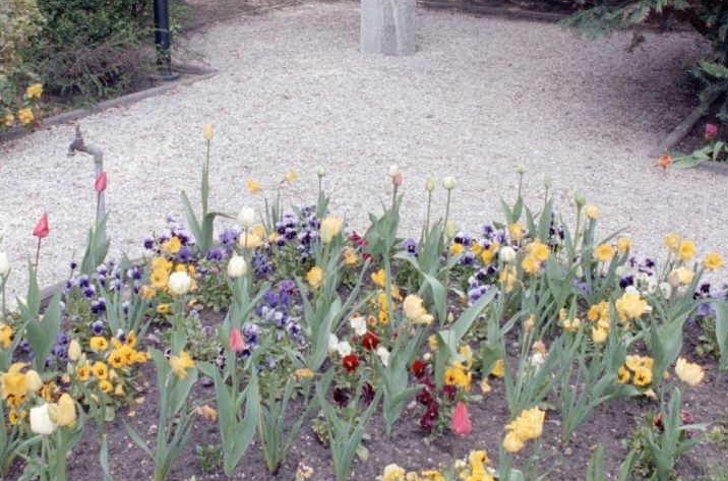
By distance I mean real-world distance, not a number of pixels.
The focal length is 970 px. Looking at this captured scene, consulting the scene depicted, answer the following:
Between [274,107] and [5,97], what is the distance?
72.5 inches

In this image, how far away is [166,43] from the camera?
23.5 feet

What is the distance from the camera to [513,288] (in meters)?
3.28

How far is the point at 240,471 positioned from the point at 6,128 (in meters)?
3.92

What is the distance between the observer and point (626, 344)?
2.82 meters

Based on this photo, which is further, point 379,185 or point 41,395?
point 379,185

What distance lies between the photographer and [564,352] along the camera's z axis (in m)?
2.80

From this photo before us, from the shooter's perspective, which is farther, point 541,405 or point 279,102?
point 279,102

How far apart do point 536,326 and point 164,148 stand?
3.17 m

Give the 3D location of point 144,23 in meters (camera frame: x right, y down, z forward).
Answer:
(-1.74, -1.72, 7.50)

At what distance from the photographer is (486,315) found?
325 centimetres

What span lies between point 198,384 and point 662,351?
1332 mm

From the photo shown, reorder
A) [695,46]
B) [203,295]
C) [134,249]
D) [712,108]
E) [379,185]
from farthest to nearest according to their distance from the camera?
1. [695,46]
2. [712,108]
3. [379,185]
4. [134,249]
5. [203,295]

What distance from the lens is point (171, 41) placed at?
293 inches

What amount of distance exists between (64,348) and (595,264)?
5.94ft

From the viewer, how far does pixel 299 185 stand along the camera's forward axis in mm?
5159

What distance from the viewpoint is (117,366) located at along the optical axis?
261 cm

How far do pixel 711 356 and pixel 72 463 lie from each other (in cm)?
201

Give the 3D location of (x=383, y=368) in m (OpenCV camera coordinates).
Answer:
(0.05, 0.34, 2.68)

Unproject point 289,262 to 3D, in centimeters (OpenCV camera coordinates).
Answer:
(-27, 8, 354)

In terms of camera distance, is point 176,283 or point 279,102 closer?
point 176,283

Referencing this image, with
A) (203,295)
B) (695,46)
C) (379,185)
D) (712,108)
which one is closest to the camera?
(203,295)

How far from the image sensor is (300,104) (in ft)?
22.2
